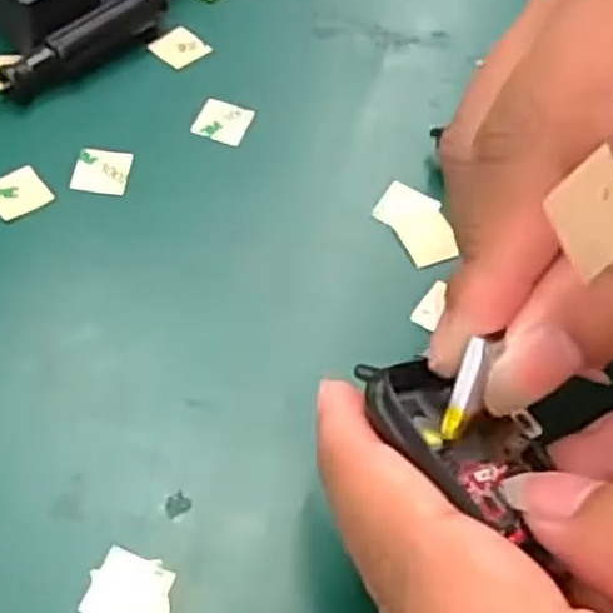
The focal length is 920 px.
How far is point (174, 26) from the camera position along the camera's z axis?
292mm

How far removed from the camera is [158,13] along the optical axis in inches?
11.29

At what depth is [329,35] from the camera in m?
0.298

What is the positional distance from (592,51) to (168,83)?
0.153 meters

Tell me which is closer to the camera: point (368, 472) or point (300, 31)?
point (368, 472)

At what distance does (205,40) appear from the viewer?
0.954 feet

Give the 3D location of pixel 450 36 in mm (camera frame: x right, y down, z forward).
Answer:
(48, -90, 304)

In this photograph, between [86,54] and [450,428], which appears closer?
[450,428]

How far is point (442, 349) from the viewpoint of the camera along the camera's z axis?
0.581 ft

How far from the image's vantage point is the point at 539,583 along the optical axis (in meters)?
0.140

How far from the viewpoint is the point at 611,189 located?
13.4 cm

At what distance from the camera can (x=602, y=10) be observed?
161 mm

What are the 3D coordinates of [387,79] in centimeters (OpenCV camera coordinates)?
(2.6, -7.3, 29.2)

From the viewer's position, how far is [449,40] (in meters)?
0.303

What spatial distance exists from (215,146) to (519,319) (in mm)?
128

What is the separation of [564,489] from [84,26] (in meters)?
0.193

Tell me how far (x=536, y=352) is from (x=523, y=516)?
0.096ft

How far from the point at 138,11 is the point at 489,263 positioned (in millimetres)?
163

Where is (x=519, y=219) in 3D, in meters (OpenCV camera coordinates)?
(0.037, -0.016, 0.164)

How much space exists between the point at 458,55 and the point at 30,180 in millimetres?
144

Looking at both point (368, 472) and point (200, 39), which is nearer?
point (368, 472)
